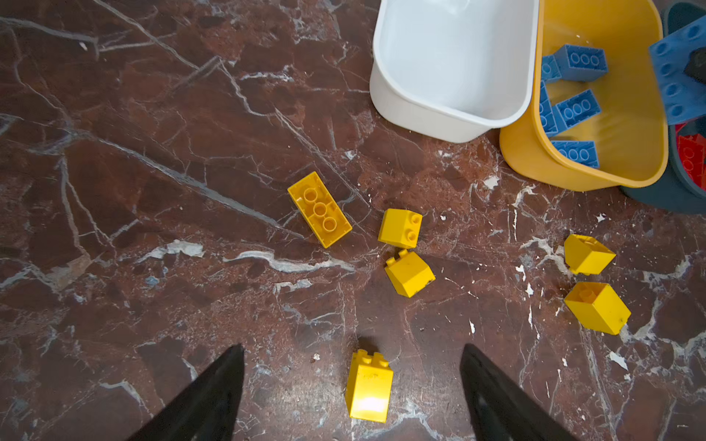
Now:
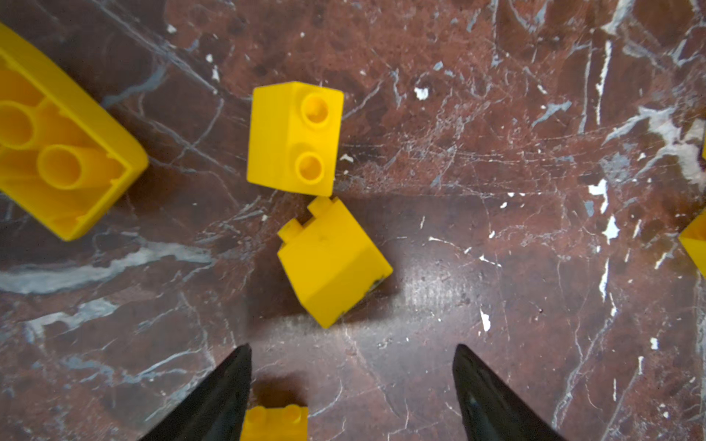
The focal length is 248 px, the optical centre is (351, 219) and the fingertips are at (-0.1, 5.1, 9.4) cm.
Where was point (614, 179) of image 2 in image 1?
[527, 266]
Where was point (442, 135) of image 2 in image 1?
[451, 235]
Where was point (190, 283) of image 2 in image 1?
[343, 279]
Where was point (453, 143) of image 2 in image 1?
[455, 238]
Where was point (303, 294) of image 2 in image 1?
[402, 281]
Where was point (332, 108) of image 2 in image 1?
[419, 220]
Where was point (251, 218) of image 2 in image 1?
[373, 255]
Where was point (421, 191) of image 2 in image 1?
[442, 256]
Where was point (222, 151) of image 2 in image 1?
[367, 227]
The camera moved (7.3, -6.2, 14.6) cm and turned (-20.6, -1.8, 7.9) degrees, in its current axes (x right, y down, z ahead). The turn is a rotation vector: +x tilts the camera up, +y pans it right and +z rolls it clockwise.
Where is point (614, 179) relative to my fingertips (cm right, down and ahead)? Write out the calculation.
Match in image 1: (527, 266)
Lens distortion: small
Corrected for the turn = (527, 266) rotated by (20.6, 1.8, -7.9) degrees = (540, 150)
Shift in x = 540 - 614 = -74 px
Pixels from centre = 540 - 351 = 189 px
Depth = (focal length · move right - pixels from centre · move ahead) / shift = (248 · 7.3 - 189 · 14.6) / (-74) = (1810.4 - 2759.4) / (-74) = -949 / (-74) = 12.8 cm
Right of the camera ≈ 13.6 cm
Down from the camera ≈ -1.9 cm
From the fingertips = (right, down, depth) - fingertips = (13.6, -1.9, 12.8) - (-0.1, 5.1, 9.4) = (13.7, -7.0, 3.4) cm
If I closed now, would that point be between the fingertips? no
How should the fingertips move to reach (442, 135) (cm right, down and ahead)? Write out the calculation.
Match in image 1: (451, 235)
Lens distortion: small
Corrected for the turn = (451, 235) rotated by (20.6, 1.8, -7.9) degrees = (461, 128)
Shift in x = 461 - 442 = 19 px
Pixels from centre = 461 - 351 = 110 px
Depth = (focal length · move right - pixels from centre · move ahead) / shift = (248 · 7.3 - 110 · 14.6) / 19 = (1810.4 - 1606) / 19 = 204.4 / 19 = 10.8 cm
Right of the camera ≈ 3.9 cm
Down from the camera ≈ -3.4 cm
From the fingertips = (right, down, depth) - fingertips = (3.9, -3.4, 10.8) - (-0.1, 5.1, 9.4) = (4.0, -8.5, 1.4) cm
If I closed now, would that point be between the fingertips? no
